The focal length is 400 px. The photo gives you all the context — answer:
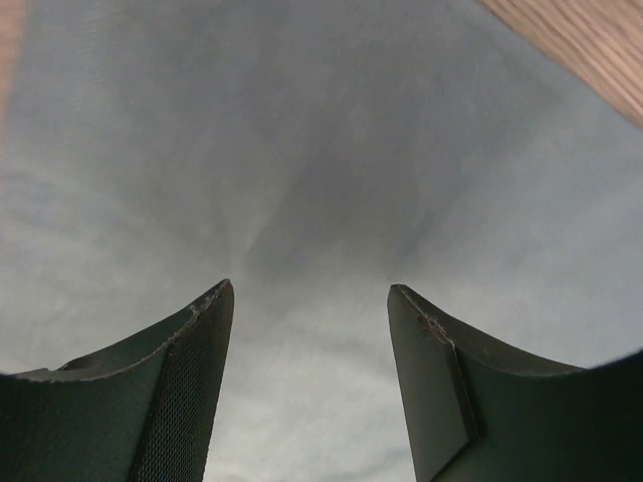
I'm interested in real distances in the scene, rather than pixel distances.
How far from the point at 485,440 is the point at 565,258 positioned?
111mm

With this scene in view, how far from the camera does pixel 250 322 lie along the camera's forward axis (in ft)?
0.579

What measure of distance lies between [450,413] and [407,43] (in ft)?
0.334

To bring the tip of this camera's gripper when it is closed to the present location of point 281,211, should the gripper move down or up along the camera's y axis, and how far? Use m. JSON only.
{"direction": "up", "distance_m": 0.030}

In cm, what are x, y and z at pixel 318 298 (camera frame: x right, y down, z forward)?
(-0.1, 2.4, 16.8)

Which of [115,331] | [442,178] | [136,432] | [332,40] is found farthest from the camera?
[115,331]

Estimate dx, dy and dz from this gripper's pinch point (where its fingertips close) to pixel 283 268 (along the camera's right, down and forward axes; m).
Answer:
(-0.012, -0.008, 0.011)

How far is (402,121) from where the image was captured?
12.9cm

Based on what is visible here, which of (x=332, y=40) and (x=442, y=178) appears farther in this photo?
(x=442, y=178)

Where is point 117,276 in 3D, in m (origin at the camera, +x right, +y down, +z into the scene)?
(-0.087, 0.014, 0.167)

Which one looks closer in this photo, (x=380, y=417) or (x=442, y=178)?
(x=442, y=178)

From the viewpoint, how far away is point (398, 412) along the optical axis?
0.203 metres

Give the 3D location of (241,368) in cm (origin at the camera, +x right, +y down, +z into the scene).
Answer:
(-3.9, 6.1, 19.2)

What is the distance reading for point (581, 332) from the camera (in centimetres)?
17.0

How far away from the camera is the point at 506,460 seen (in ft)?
0.212

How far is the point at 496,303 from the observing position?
0.540ft

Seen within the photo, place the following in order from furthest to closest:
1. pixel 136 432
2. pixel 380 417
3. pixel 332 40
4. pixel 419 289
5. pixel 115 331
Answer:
pixel 380 417 > pixel 115 331 > pixel 419 289 > pixel 332 40 > pixel 136 432

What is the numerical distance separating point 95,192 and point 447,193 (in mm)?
130

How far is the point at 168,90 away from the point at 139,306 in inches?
3.80

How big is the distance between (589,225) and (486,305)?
0.049 metres

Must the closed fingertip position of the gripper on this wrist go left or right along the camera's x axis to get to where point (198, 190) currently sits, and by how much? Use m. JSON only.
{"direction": "left", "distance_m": 0.042}

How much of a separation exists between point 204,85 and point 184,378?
0.089 metres

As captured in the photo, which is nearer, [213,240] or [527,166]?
[527,166]

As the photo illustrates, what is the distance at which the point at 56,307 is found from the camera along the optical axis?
0.583ft

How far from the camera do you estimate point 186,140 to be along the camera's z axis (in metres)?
0.135

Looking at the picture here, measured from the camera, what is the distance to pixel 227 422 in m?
0.215

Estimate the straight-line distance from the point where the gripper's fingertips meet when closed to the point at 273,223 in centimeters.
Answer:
3.0
